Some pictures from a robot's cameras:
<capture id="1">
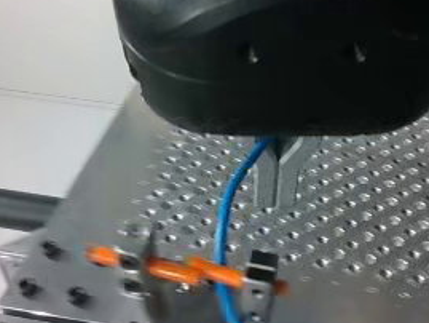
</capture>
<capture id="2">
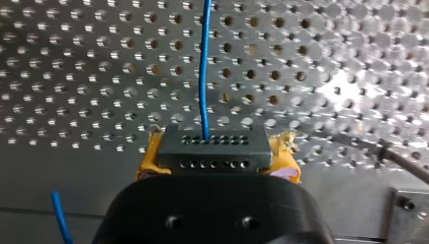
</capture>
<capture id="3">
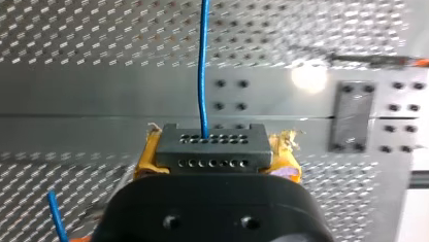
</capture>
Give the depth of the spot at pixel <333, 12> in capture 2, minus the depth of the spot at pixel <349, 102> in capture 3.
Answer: -18.9 cm.
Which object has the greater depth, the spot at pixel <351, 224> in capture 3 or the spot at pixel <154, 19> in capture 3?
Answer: The spot at pixel <351, 224> in capture 3.
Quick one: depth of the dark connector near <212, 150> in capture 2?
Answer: 11.4 cm.
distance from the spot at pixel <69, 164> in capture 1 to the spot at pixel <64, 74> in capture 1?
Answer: 35.3 cm.
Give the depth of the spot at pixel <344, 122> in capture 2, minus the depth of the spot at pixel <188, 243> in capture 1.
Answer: -6.6 cm.
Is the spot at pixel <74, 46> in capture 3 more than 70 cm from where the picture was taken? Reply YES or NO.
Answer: NO.
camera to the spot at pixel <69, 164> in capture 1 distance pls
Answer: 147.0 cm.
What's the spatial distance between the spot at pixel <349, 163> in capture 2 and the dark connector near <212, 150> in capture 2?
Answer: 18.8 cm.
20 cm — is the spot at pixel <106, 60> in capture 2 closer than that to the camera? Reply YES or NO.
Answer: NO.
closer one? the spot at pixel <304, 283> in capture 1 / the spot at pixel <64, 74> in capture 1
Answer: The spot at pixel <304, 283> in capture 1.
